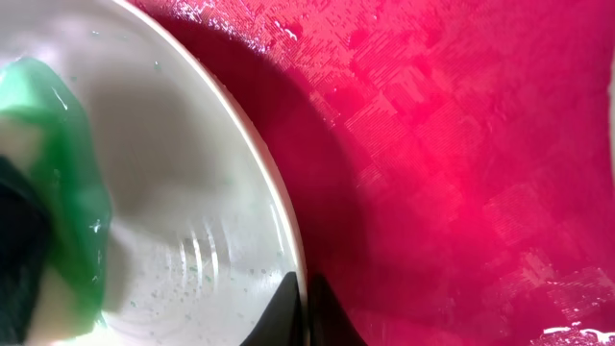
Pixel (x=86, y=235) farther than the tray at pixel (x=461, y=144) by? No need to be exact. 4 centimetres
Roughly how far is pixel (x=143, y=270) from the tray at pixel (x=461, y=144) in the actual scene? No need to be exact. 12 centimetres
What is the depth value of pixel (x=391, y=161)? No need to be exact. 8 centimetres
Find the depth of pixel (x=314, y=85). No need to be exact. 9 centimetres
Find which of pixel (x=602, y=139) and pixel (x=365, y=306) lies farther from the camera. pixel (x=365, y=306)
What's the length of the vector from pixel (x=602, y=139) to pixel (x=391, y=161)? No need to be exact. 5 centimetres
